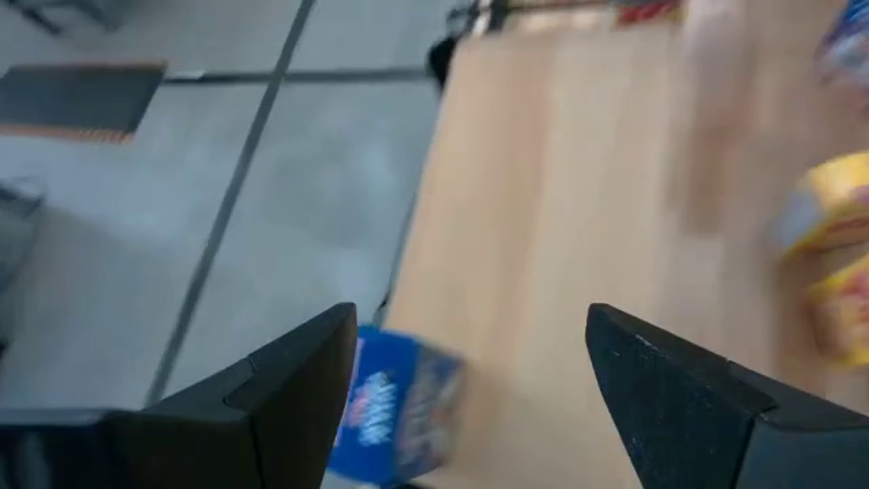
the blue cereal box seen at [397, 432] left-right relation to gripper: left
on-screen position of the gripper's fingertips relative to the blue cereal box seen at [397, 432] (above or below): above
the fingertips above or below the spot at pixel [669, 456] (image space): above
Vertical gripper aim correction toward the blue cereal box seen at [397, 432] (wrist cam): down
